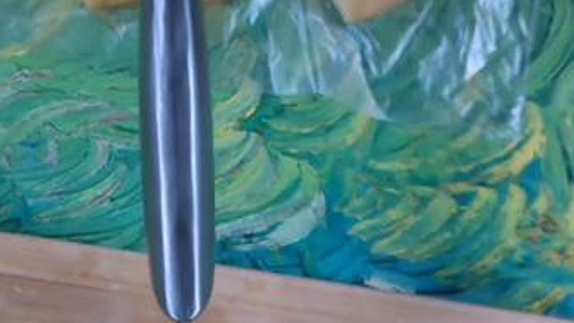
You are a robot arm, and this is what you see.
Along the camera's viewing axis, the spot at <239, 165> is 0.359 metres out.
Weighing the spot at <447, 9> against the spot at <260, 303> for camera distance, the nearer is the spot at <260, 303>.
The vector from the spot at <439, 222> to the spot at <260, 303> has a length of 0.092 metres.
Measured from the camera, the spot at <231, 114> is 0.365 metres away.
The spot at <454, 112> lies at roughly 0.378 metres from the camera.
Going straight from the spot at <447, 9> to the spot at <57, 73> covers 0.188 metres.
The photo places the spot at <439, 222> at a depth of 0.364 metres.
The straight-line distance between the spot at <231, 114> and the spot at <239, 165> is 0.025 metres.
